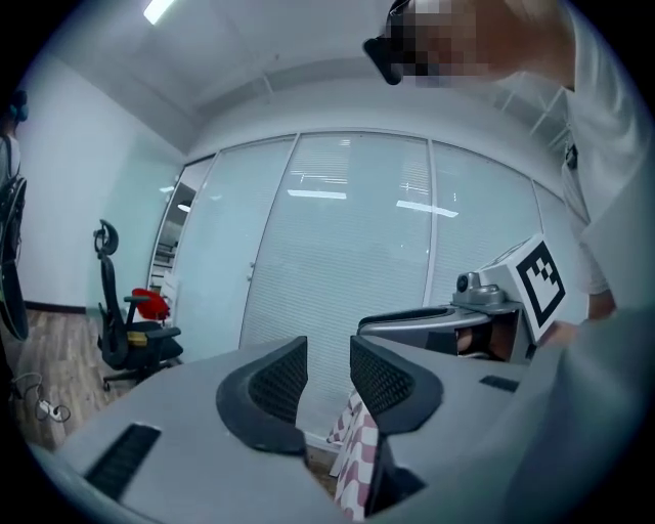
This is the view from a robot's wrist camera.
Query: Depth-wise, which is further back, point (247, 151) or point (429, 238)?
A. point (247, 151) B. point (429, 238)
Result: A
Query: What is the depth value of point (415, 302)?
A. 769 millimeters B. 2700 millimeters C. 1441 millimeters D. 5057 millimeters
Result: A
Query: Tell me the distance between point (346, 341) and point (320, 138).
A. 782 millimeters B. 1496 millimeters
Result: B
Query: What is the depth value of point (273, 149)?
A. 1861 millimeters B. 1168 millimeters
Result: B
